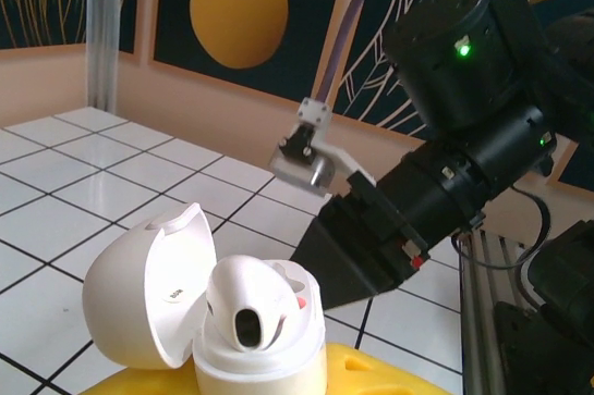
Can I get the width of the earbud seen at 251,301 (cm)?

Approximately 1.3 centimeters

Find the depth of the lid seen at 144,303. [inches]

Approximately 2.4 inches

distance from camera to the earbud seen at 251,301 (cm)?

Approximately 6.0 centimeters

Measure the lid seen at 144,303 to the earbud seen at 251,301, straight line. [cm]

Approximately 1.5 centimeters

